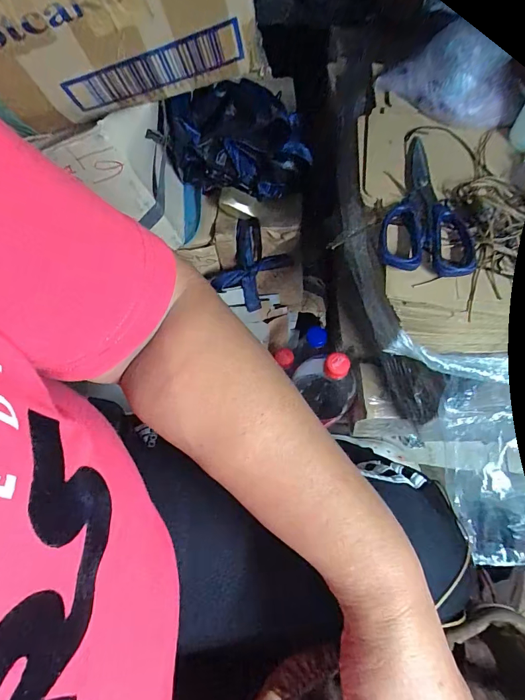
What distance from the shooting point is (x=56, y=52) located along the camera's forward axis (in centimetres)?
30.7

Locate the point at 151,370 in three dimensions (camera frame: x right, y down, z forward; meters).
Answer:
(-0.060, 0.011, 0.212)

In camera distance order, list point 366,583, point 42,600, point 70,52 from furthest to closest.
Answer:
point 70,52
point 366,583
point 42,600

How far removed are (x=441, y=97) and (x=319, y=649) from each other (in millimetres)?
504

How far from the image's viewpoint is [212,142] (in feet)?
1.47

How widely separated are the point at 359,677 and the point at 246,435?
12.4cm

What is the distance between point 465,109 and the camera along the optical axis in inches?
15.73

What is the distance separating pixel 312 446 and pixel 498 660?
0.927 ft

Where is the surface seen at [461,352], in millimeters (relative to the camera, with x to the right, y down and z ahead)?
(183, 3, 358)

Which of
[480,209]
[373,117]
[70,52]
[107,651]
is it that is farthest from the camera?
[373,117]

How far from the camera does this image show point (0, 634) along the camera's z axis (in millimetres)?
112

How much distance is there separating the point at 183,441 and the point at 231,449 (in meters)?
0.03

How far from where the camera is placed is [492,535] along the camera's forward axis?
0.39 meters

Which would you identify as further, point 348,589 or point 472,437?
point 472,437

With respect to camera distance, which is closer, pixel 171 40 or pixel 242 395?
pixel 242 395

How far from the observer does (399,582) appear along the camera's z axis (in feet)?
0.61

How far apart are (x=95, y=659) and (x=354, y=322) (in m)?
0.52

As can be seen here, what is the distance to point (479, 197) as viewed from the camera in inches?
14.50

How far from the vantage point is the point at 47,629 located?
0.13m

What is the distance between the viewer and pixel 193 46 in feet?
1.09

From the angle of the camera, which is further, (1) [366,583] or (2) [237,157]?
(2) [237,157]

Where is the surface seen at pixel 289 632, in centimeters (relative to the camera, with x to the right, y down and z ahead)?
(1.8, 18.5, 25.6)
